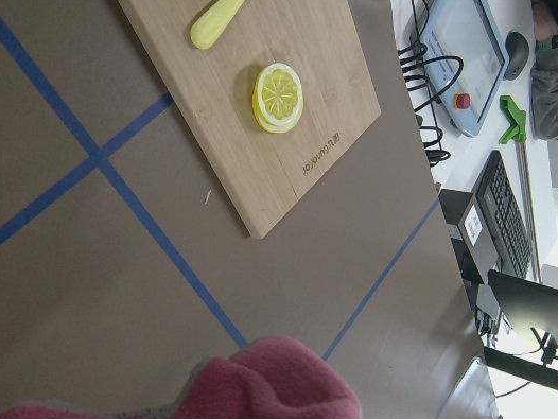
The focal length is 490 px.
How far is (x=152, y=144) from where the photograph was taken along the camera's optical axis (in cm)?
42.4

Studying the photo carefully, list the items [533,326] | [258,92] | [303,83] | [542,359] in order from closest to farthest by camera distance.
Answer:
[258,92], [303,83], [533,326], [542,359]

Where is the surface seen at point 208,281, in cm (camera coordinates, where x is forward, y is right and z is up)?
(48.9, -7.0, -7.1)

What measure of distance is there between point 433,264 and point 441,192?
0.231m

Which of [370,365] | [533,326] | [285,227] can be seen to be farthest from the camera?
[533,326]

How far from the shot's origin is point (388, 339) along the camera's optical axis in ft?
2.466

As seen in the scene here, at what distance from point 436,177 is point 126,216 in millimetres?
712

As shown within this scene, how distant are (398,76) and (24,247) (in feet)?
1.619

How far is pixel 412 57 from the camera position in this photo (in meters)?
0.748

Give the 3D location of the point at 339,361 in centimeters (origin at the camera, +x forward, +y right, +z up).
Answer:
(67.0, 8.3, -20.7)

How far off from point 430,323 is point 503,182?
49.7cm

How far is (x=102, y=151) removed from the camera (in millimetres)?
394

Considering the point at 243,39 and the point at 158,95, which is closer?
the point at 158,95

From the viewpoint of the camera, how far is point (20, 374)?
0.378m

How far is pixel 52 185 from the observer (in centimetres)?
37.3

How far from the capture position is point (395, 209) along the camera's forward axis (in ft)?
2.308

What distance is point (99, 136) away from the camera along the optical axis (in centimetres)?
39.1

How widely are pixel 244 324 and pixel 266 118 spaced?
0.223 m

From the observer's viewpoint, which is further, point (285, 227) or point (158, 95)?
point (285, 227)

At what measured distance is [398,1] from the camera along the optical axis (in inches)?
31.11

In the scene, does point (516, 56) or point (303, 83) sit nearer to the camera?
point (303, 83)

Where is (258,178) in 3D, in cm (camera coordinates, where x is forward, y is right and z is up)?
(49.2, -2.0, 3.1)

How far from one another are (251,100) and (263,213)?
0.116m
